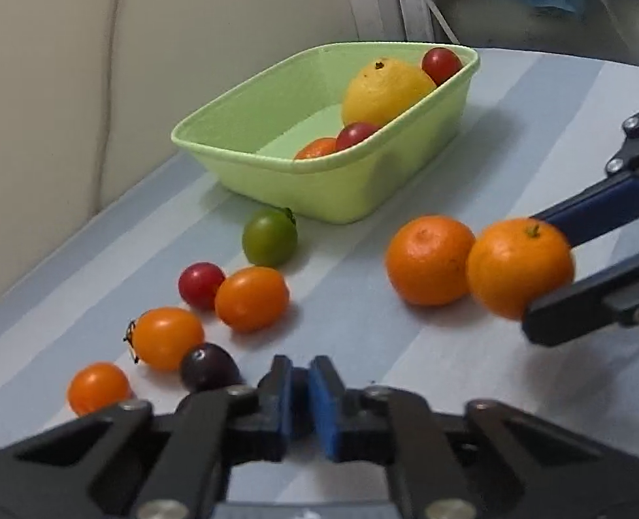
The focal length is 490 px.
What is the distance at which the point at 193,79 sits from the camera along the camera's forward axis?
458 millimetres

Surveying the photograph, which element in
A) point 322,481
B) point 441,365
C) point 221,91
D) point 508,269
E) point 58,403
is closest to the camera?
point 508,269

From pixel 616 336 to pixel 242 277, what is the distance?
0.564 ft

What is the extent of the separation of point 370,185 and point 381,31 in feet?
1.47

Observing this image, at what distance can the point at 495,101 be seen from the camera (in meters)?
0.35

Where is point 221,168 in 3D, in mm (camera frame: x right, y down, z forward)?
(-62, -58, 302)

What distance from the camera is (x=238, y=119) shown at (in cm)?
37.2

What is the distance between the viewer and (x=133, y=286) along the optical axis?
29.4 centimetres

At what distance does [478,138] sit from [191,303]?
219 mm

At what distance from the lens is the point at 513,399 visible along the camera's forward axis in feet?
0.57

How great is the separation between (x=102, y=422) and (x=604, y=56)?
640 mm

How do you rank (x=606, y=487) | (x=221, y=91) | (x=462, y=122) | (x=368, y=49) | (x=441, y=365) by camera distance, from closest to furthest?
1. (x=606, y=487)
2. (x=441, y=365)
3. (x=462, y=122)
4. (x=368, y=49)
5. (x=221, y=91)

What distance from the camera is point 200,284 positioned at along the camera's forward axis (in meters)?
0.25

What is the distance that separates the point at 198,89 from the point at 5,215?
9.08 inches

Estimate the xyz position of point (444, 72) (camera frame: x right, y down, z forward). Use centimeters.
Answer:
(8.6, -12.7, 30.6)

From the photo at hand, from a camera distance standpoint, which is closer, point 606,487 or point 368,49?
point 606,487

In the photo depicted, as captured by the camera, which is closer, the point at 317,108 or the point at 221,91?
the point at 317,108

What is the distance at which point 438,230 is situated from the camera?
0.678 feet

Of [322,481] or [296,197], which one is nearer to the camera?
[322,481]

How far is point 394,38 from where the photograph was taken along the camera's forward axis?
630 mm

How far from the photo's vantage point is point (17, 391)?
0.24m

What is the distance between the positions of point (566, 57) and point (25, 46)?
48.5 cm

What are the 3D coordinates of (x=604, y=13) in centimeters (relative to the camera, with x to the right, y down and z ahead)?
(34.6, -29.4, 45.7)
